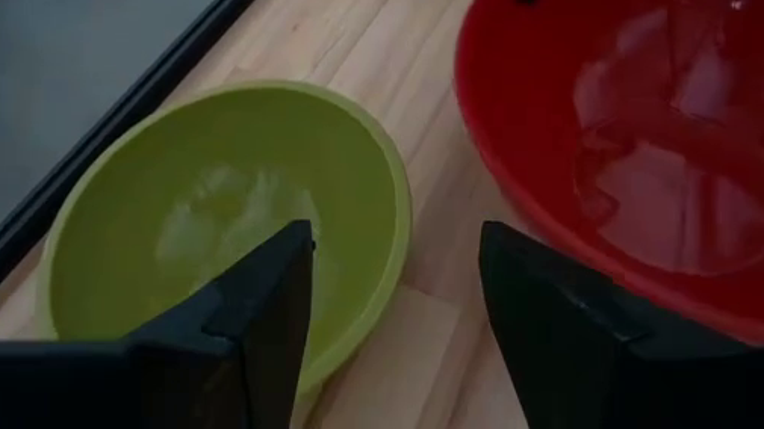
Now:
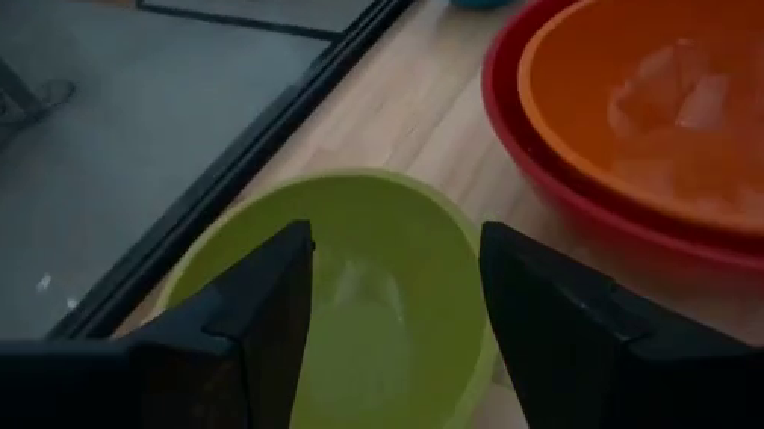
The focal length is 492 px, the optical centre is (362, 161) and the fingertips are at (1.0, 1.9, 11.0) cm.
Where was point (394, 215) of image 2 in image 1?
[310, 126]
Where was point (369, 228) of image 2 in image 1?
[286, 141]
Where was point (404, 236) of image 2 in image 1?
[321, 147]
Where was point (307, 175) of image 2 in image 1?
[226, 87]
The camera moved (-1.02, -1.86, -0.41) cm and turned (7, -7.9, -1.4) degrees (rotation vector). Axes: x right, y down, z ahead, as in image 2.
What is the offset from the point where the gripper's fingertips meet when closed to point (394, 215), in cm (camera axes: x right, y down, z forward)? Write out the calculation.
In image 1: (310, 126)
Lens distortion: small
Without the rotation = (310, 126) rotated by (-7, 7.9, 1.4) degrees = (378, 186)
Parallax in y = 186 - 215 = -29 px
Pixels from centre = 186 - 161 = 25 px
Depth = (focal length · move down - pixels from centre · move ahead) / parallax = (492 · (-1.86) - 25 · (-0.41)) / (-29) = (-915.12 - (-10.25)) / (-29) = -904.87 / (-29) = 31.2 cm
Right of the camera = (x - centre x) · depth / focal length = (394 - 362) · 31.2 / 492 = 2.0 cm
Down from the camera = (y - centre y) · depth / focal length = (215 - 161) · 31.2 / 492 = 3.4 cm
Offset = (right, down, depth) - fingertips = (2.0, 3.4, 31.2) - (1.0, 1.9, 11.0) = (1.0, 1.5, 20.2) cm
Would the fingertips close on that exact spot? no
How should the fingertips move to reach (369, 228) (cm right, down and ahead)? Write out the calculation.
In image 1: (286, 141)
Lens distortion: small
Without the rotation = (286, 141) rotated by (-7, 7.9, 1.4) degrees = (354, 200)
Parallax in y = 200 - 228 = -28 px
Pixels from centre = 200 - 161 = 39 px
Depth = (focal length · move down - pixels from centre · move ahead) / parallax = (492 · (-1.86) - 39 · (-0.41)) / (-28) = (-915.12 - (-15.99)) / (-28) = -899.13 / (-28) = 32.1 cm
Right of the camera = (x - centre x) · depth / focal length = (369 - 362) · 32.1 / 492 = 0.5 cm
Down from the camera = (y - centre y) · depth / focal length = (228 - 161) · 32.1 / 492 = 4.4 cm
Offset = (right, down, depth) - fingertips = (0.5, 4.4, 32.1) - (1.0, 1.9, 11.0) = (-0.5, 2.5, 21.1) cm
Would the fingertips close on that exact spot? no
